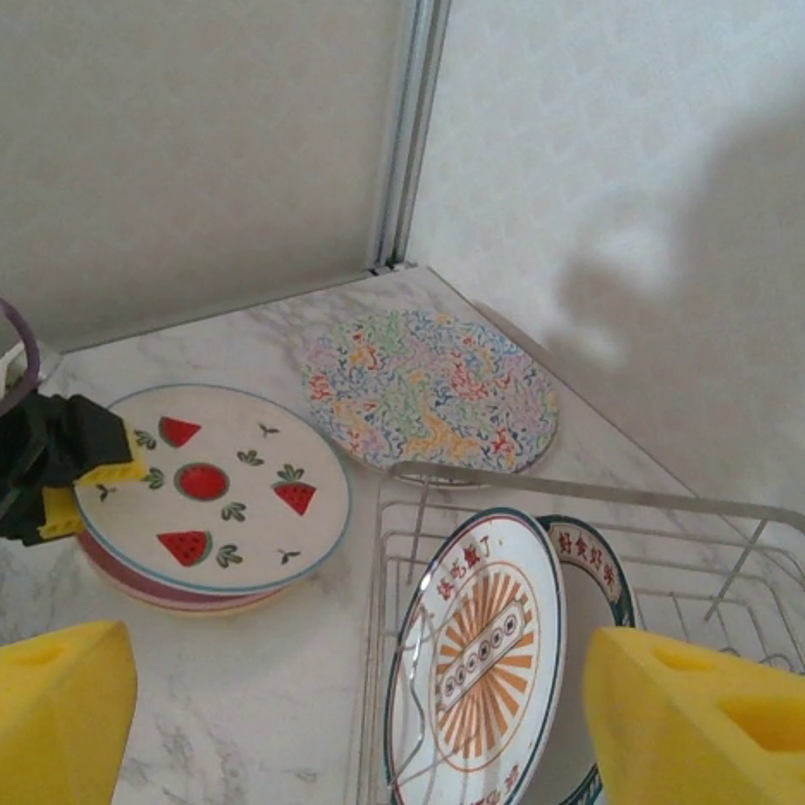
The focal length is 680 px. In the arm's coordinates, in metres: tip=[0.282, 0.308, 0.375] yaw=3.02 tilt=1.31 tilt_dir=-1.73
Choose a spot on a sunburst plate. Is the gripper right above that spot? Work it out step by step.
Sunburst plate: at (480, 659)
Where the gripper would land: below the image
Offset right in the image ≈ 0.100 m
Offset up in the image ≈ 0.149 m
Image right, in the arm's axes = (cos(yaw), sin(yaw)) = (cos(3.02), sin(3.02)) = (-0.993, 0.121)
Image up, in the arm's axes = (-sin(yaw), cos(yaw)) = (-0.121, -0.993)
Move = offset right · image right + offset up · image up = 0.100 · (-0.993, 0.121) + 0.149 · (-0.121, -0.993) = (-0.117, -0.136) m
New position = tip + move = (0.282, 0.308) + (-0.117, -0.136) = (0.165, 0.172) m
Length of the move = √((-0.117)² + (-0.136)²) = 0.179 m
Lined up (within 0.02 m)? 0.179 ≥ 0.02, so no
